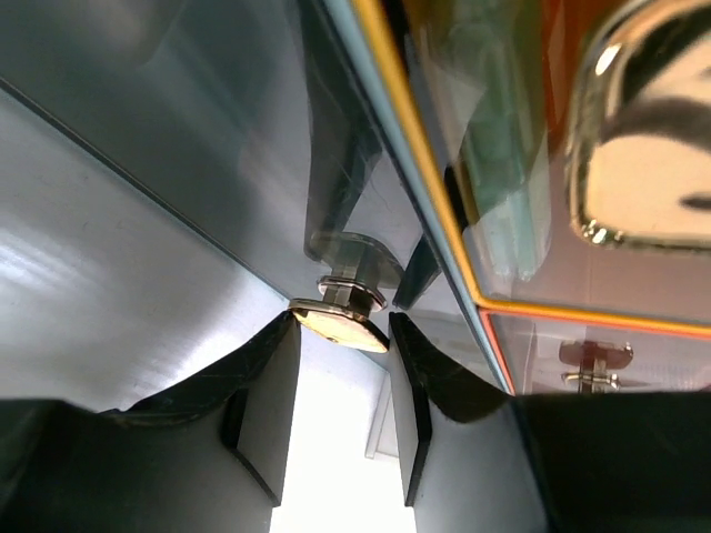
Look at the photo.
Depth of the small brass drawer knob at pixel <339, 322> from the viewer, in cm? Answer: 13.7 centimetres
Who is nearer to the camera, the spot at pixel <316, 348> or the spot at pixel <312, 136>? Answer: the spot at pixel <312, 136>
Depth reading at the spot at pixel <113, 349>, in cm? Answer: 11.6 centimetres
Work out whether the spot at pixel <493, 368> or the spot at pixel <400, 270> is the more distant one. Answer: the spot at pixel <493, 368>
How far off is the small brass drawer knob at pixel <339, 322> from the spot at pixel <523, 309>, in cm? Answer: 5.5 centimetres
